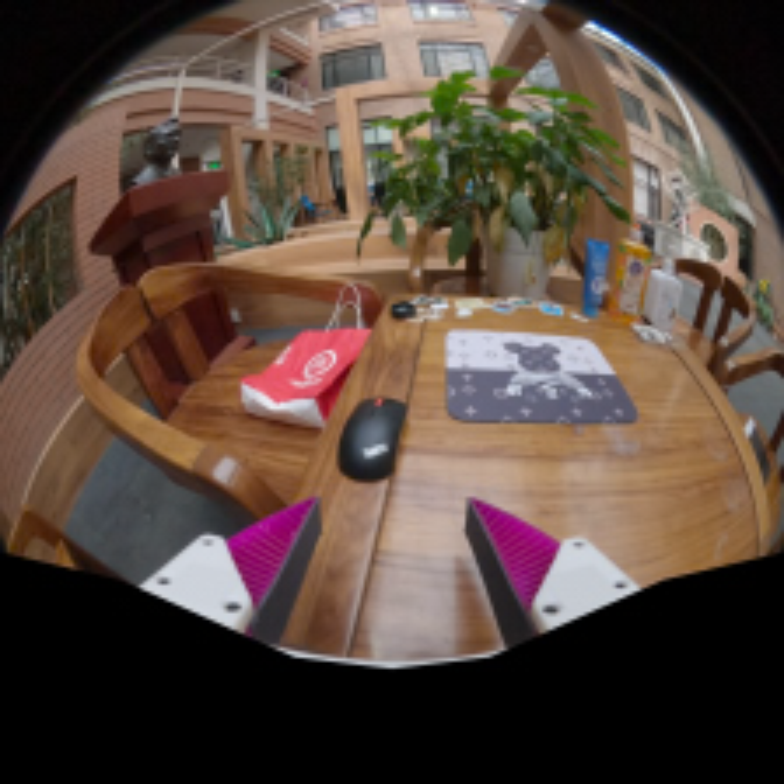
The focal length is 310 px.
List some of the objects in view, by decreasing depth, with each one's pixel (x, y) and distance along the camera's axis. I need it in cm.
- red paper bag: [306, 376]; 66.0 cm
- wooden chair: [183, 421]; 63.4 cm
- wooden chair: [155, 365]; 62.5 cm
- black computer mouse: [404, 309]; 52.0 cm
- blue tube: [596, 253]; 44.1 cm
- orange bottle: [631, 257]; 40.9 cm
- gray mouse pad: [491, 376]; 37.4 cm
- black computer mouse: [369, 439]; 27.4 cm

